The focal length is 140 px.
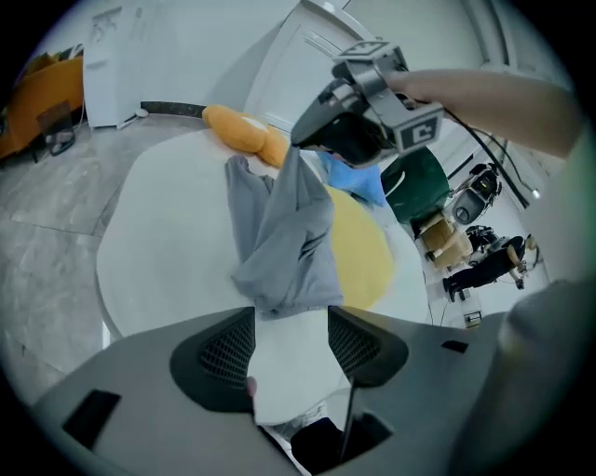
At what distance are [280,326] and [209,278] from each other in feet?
0.343

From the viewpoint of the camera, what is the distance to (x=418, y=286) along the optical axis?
13.50 inches

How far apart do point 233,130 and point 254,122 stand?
159mm

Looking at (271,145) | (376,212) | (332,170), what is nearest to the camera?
(271,145)

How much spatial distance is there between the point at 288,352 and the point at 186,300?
0.134 meters

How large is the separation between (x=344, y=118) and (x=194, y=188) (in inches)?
9.14

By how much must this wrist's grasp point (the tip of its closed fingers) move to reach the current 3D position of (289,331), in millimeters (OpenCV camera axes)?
(-16, 64, 52)

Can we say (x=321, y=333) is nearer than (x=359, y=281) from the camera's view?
Yes

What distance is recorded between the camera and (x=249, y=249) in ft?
0.617

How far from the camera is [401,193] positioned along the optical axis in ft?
3.712

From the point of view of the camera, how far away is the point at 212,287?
143 mm

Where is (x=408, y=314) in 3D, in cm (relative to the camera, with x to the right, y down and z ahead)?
(28.9, 19.2, 27.7)

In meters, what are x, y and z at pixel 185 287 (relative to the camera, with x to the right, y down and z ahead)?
(-0.119, 0.052, 0.125)

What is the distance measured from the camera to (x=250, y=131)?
0.270m

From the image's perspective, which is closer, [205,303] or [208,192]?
[205,303]

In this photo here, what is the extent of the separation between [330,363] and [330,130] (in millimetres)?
318

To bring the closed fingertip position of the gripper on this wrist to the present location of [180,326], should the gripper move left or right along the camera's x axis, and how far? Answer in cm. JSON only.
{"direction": "left", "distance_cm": 6.2}

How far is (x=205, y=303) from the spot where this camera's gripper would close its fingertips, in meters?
0.110

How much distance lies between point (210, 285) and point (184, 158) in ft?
0.779

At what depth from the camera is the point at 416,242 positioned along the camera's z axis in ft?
4.928

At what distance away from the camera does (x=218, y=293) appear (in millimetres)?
143

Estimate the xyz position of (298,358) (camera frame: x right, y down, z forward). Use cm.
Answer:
(0.4, 15.4, 15.0)

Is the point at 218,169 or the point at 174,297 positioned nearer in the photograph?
the point at 174,297

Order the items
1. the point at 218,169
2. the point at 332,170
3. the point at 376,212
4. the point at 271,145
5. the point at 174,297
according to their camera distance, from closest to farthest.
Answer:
the point at 174,297 < the point at 218,169 < the point at 271,145 < the point at 332,170 < the point at 376,212

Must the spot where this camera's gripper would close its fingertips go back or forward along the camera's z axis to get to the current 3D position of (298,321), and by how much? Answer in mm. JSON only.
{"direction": "forward", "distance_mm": 63}

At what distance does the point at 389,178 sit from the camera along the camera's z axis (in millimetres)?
1187

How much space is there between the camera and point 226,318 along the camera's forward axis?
0.068m
